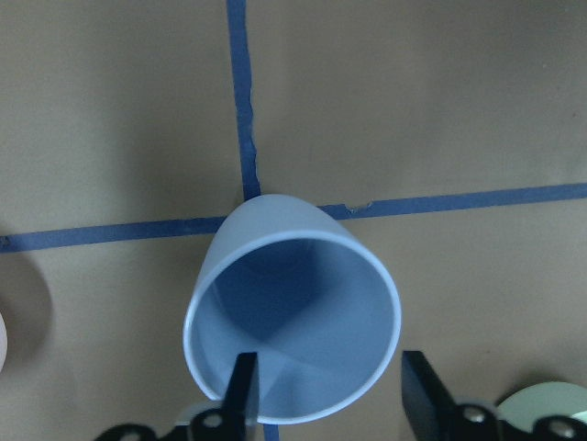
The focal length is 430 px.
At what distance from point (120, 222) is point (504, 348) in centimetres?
26.6

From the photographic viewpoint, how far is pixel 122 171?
235 millimetres

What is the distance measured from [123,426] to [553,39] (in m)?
0.271

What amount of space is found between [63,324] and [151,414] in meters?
0.084

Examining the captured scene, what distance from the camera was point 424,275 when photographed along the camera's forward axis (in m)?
0.274

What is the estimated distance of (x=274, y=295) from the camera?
0.809 feet

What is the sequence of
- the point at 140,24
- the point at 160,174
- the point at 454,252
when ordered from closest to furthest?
the point at 140,24, the point at 160,174, the point at 454,252

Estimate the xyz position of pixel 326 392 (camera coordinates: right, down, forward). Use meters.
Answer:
(0.011, 0.073, 0.181)

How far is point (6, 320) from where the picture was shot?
0.828 ft

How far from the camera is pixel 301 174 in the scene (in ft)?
0.806

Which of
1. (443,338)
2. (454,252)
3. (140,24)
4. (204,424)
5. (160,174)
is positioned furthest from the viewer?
(443,338)

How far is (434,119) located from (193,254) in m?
0.159

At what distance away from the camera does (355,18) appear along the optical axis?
0.222m

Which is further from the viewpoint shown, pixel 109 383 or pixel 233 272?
pixel 109 383

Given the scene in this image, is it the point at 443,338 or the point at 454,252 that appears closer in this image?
the point at 454,252

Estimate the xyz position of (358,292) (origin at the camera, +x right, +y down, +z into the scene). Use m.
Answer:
(0.027, 0.035, 0.207)

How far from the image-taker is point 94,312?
0.847ft

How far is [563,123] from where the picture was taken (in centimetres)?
25.2

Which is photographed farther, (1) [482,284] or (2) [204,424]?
(1) [482,284]

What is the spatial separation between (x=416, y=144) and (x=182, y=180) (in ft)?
0.441

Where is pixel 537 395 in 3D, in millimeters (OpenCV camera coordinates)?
(163, 121, 296)

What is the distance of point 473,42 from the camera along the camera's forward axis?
23.2 cm

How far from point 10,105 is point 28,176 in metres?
0.038
